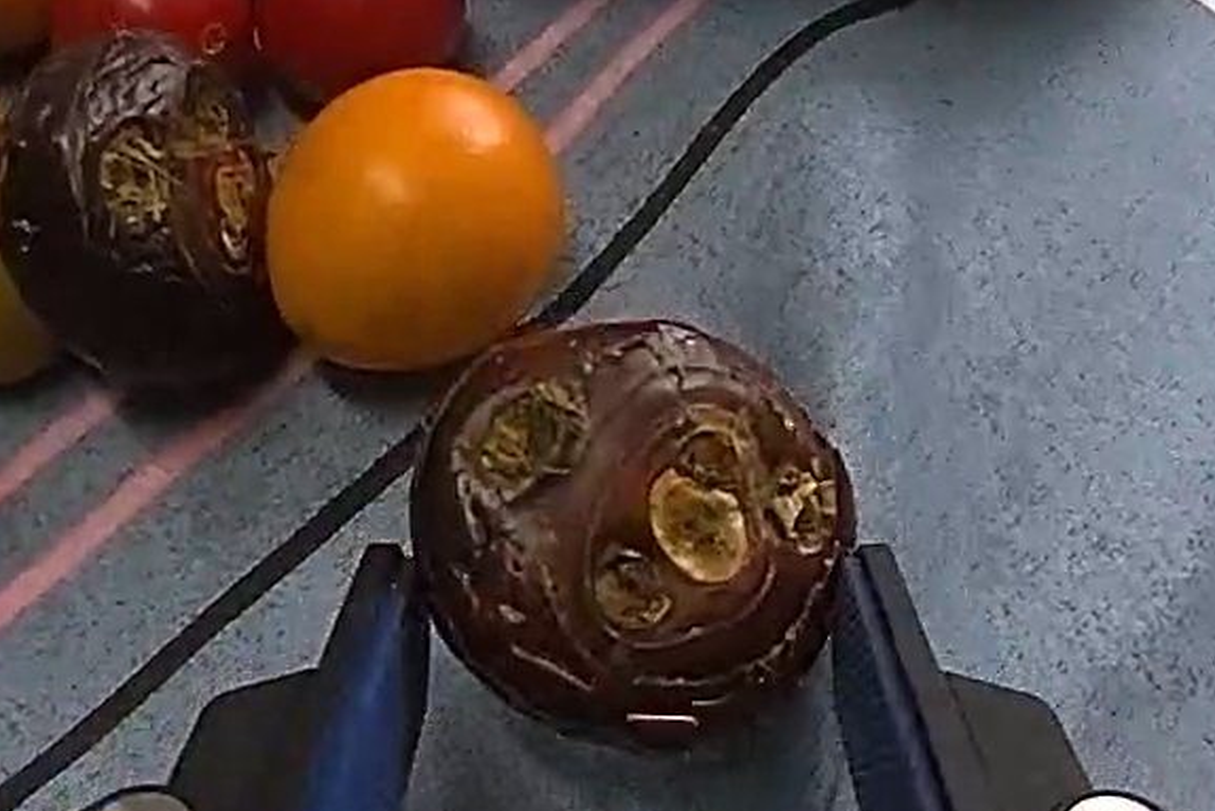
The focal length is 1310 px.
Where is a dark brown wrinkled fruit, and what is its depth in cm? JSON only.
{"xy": [627, 528], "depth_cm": 11.3}
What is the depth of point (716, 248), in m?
0.175
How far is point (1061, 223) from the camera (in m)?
0.186
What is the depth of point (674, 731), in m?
0.114
